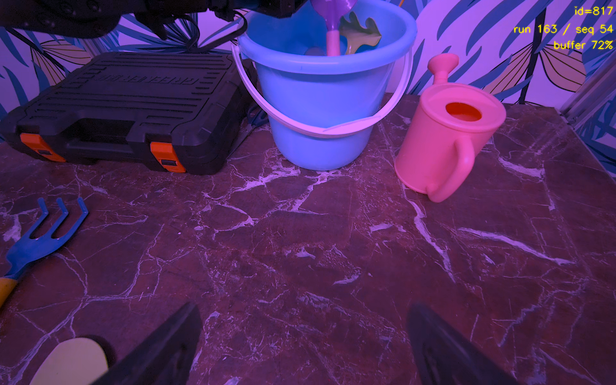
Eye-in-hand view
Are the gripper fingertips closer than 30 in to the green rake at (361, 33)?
Yes
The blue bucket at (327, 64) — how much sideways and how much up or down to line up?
0.8 in to the right, 3.8 in up
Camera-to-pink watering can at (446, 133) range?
Roughly 10.2 in
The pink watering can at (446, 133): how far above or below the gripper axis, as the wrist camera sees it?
1.1 in up
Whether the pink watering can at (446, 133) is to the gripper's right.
Yes
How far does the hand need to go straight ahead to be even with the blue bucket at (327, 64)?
Roughly 6.7 in
